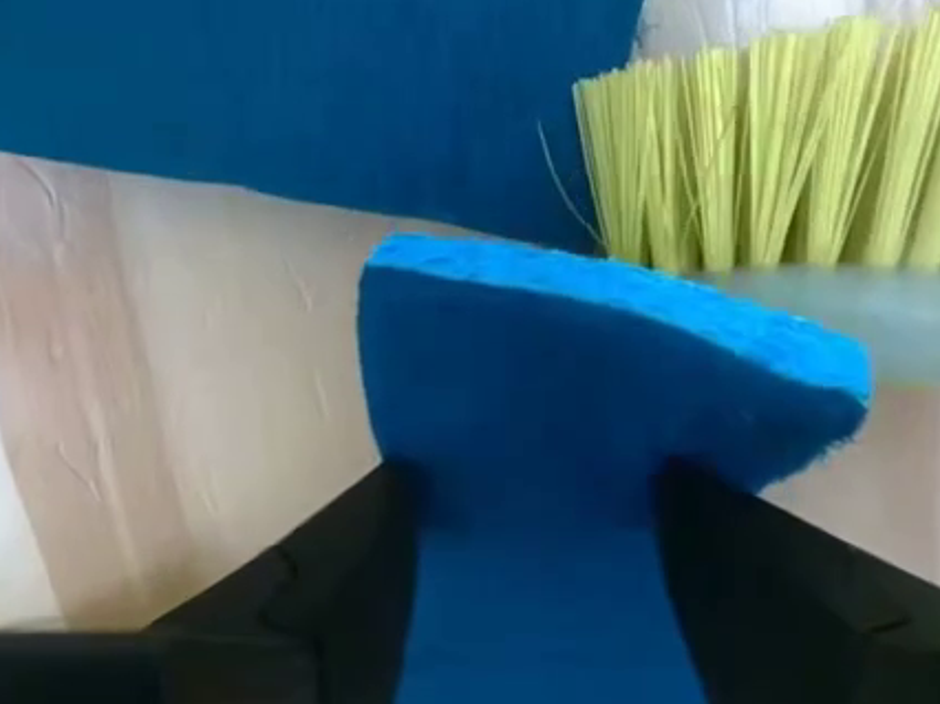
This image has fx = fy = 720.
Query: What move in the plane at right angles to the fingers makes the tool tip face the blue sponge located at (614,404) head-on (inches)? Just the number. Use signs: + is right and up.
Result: (0.3, 0.7)
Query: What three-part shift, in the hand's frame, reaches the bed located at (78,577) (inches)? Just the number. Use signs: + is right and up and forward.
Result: Not in this picture
